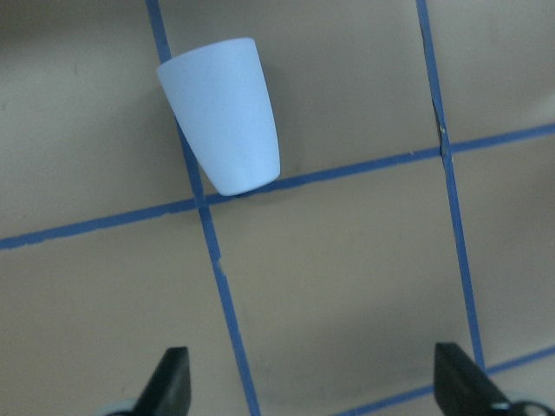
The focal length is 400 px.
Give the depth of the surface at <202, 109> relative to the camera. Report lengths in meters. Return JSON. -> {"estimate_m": 0.285}
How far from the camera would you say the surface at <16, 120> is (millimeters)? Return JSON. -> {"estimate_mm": 327}
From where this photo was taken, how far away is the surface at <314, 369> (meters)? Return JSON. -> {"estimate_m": 0.392}
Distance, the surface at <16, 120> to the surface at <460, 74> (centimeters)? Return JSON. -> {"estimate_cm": 39.8}
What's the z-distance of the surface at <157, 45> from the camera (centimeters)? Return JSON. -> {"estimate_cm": 34.1}
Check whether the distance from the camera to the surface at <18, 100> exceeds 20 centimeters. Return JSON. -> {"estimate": true}
